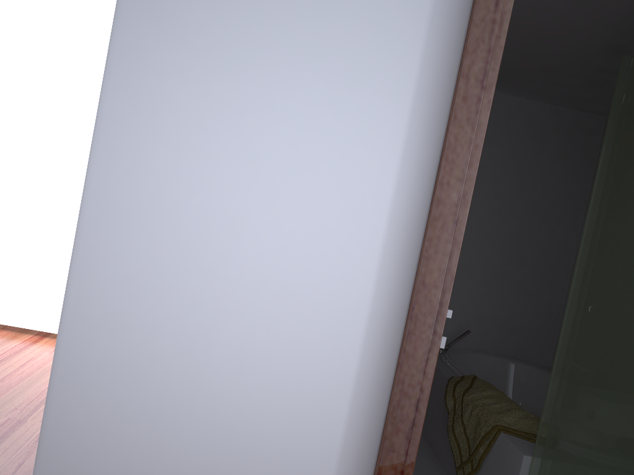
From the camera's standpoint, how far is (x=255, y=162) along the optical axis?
1.18 meters

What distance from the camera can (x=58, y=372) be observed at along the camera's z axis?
1182mm

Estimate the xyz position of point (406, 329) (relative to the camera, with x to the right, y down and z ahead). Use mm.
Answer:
(193, 199, 1187)

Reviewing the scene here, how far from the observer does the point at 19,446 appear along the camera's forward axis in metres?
2.37

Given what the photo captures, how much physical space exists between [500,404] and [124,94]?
2.28m

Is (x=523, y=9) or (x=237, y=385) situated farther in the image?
(x=523, y=9)

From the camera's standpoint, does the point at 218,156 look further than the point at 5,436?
No

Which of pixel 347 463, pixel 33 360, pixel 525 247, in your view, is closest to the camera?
pixel 347 463

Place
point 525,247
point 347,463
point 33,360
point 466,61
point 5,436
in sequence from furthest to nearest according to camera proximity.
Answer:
point 525,247
point 33,360
point 5,436
point 347,463
point 466,61

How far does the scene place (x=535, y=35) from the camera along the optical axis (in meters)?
2.74

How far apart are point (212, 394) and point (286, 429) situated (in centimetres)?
18

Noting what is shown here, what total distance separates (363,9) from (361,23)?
1.2 inches

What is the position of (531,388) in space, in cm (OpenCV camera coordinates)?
(146, 103, 375)

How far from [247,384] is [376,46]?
791 mm

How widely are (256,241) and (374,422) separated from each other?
49 centimetres

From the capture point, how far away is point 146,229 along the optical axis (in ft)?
3.86

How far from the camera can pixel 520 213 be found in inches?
156

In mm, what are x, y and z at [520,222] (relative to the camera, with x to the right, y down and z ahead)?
(1472, -110, 3973)

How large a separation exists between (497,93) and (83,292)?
3447mm

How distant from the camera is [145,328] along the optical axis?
3.90 feet

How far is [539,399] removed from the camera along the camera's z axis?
3.68 metres

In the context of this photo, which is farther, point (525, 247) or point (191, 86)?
point (525, 247)

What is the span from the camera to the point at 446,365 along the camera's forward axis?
137 inches
